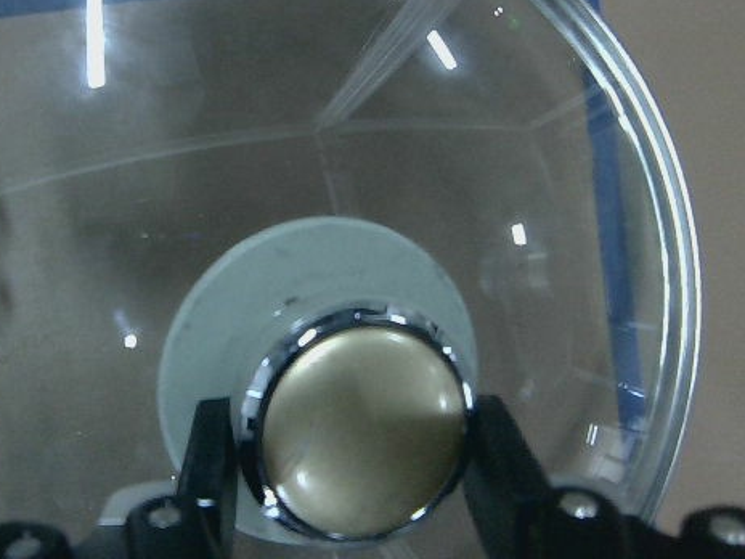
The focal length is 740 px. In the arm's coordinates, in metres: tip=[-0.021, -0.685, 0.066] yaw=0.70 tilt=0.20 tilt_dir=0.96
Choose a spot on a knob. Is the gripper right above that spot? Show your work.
Knob: at (358, 423)
Where the gripper would land: (346, 442)
Error right in the image ≈ -0.005 m
Error up in the image ≈ 0.016 m
Image right, in the arm's axes = (cos(yaw), sin(yaw)) = (cos(0.70), sin(0.70)) = (0.765, 0.644)
Image up, in the arm's axes = (-sin(yaw), cos(yaw)) = (-0.644, 0.765)
Move = error right × image right + error up × image up = -0.005 × (0.765, 0.644) + 0.016 × (-0.644, 0.765) = (-0.014, 0.009) m
Goal = tip + move = (-0.021, -0.685) + (-0.014, 0.009) = (-0.035, -0.676) m
Length of the move = √((-0.014)² + 0.009²) = 0.017 m
Lined up (within 0.02 m)? 0.017 < 0.02, so yes
